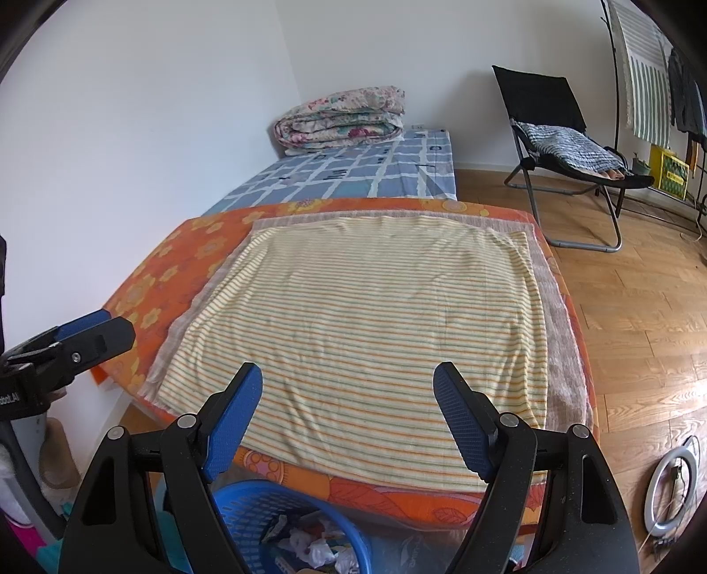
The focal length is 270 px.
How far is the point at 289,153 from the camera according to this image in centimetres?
142.1

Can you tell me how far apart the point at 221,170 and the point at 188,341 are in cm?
101.0

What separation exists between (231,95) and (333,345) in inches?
54.76

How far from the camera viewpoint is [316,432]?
0.266 meters

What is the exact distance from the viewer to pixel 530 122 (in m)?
0.960

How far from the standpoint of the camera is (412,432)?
248mm

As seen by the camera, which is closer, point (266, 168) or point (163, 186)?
point (163, 186)

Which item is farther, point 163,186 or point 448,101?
point 448,101

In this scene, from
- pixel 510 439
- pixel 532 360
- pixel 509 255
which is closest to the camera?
pixel 510 439

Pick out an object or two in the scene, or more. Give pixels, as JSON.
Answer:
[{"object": "ring light", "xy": [672, 490]}]

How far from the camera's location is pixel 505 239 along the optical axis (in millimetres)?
439

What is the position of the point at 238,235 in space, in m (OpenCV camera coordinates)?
(-0.290, -0.156, 0.672)

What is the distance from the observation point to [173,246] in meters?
0.764

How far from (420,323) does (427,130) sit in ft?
5.127

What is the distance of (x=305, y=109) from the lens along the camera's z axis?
122.2 cm

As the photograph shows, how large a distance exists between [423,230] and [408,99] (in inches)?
58.46

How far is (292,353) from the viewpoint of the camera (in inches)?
13.64

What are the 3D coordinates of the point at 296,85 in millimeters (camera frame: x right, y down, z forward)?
(-367, -1494, 1512)
